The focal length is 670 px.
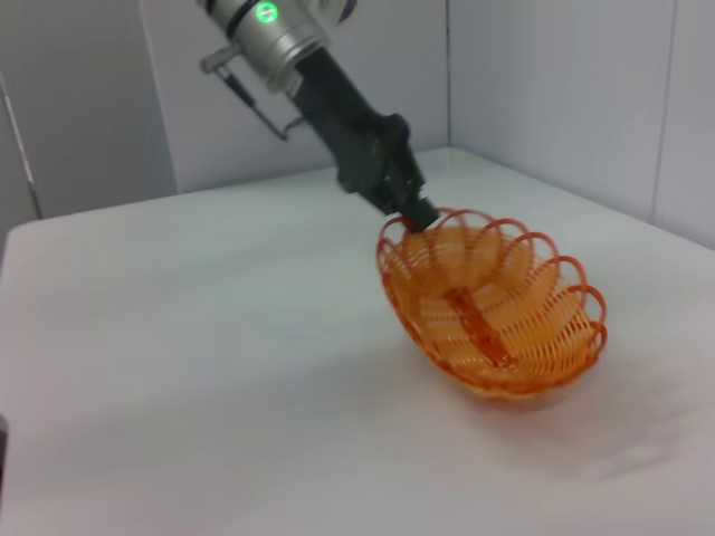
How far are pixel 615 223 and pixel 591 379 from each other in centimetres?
27.4

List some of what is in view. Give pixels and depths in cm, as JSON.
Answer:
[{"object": "basket", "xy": [492, 314], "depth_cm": 45.3}]

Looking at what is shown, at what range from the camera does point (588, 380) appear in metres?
0.427

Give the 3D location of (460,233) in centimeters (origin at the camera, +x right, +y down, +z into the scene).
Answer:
(6.7, -2.5, 47.1)

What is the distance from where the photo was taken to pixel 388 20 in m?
0.889

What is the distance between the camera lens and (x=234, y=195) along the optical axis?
0.852 meters

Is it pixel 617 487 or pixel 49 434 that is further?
pixel 49 434

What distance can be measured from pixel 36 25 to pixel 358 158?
2.628 ft

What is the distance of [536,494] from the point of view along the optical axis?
0.342 meters

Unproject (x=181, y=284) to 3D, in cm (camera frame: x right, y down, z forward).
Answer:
(-16.6, 1.3, 61.4)

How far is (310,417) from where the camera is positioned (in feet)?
1.363

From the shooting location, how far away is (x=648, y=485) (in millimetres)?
341

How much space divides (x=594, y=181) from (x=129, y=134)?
74.5 cm

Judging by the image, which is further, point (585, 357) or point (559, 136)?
point (559, 136)

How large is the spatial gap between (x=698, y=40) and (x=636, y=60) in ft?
0.236

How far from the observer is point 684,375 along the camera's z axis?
423 millimetres

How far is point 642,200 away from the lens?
66.0 cm

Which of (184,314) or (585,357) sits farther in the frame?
(184,314)
